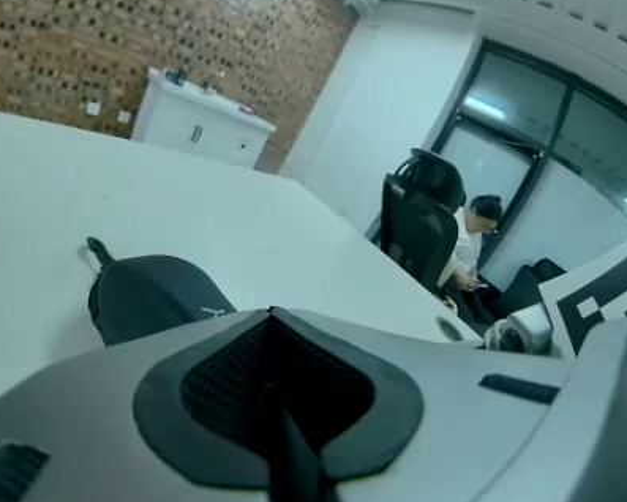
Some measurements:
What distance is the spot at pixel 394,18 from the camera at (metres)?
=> Approx. 1.735 metres.
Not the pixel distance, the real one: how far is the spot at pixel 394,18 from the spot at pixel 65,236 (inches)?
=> Approx. 119.4 inches.
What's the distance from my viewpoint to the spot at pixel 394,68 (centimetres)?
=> Approx. 187.3 centimetres.
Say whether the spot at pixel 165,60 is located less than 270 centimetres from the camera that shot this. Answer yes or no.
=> Yes.
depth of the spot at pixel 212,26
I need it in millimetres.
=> Approx. 1162 millimetres.
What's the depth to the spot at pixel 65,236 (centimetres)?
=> Approx. 13.3 centimetres.
